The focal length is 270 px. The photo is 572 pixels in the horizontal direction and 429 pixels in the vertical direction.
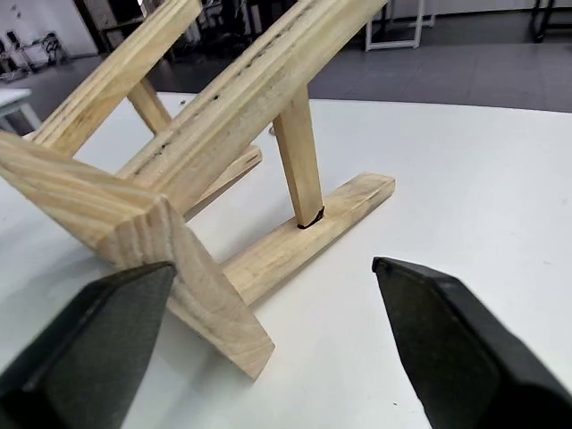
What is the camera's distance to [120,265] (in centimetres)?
9.2

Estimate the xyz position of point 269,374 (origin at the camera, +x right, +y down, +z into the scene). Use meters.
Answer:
(-0.008, 0.086, 0.165)

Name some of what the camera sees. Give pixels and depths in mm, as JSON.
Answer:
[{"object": "crossbar", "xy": [300, 161], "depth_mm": 187}]

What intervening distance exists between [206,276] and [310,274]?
109 millimetres

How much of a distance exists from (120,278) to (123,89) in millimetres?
247

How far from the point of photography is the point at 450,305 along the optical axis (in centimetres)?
6.2

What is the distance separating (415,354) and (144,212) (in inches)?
3.73

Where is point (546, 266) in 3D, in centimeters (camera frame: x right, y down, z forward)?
(17.7, 2.2, 18.1)

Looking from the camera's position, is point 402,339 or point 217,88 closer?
point 402,339

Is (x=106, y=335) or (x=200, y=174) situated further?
(x=200, y=174)

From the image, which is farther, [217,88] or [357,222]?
[357,222]

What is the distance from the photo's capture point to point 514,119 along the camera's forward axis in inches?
11.74

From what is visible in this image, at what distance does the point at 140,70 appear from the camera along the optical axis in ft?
0.82

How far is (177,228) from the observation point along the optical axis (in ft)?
0.34

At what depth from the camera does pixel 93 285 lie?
0.07 meters

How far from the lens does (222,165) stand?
0.13m

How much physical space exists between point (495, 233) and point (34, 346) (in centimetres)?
26.5

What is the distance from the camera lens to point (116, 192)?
0.328 ft
